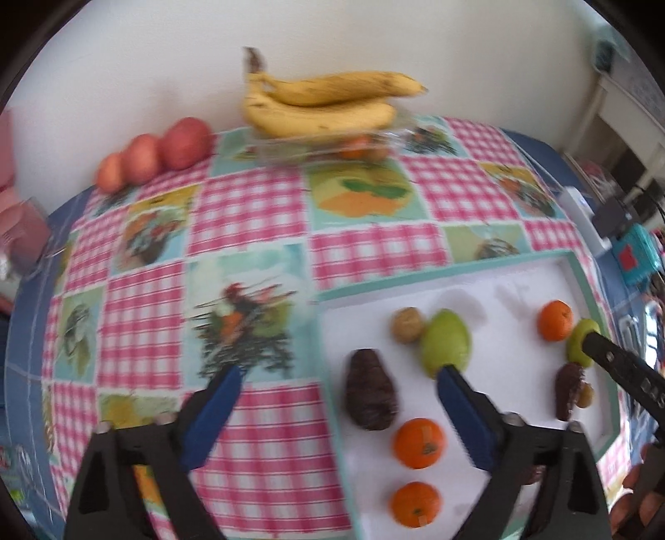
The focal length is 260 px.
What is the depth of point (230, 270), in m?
0.21
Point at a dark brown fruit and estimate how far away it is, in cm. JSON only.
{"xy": [370, 396], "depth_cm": 14.3}
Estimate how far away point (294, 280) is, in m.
0.21
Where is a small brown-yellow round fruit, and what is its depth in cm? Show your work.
Location: (407, 325)
Endpoints: (391, 333), (423, 317)
Size in pixels = sqrt((423 - 391)**2 + (333 - 317)**2) = 36 px
Actual size ~ 2.5 cm
Depth = focal length * actual size / size in pixels = 260 * 2.5 / 36 = 18.1 cm
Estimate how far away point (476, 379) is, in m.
0.17
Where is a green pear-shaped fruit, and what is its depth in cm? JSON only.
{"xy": [447, 338], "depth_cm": 15.5}
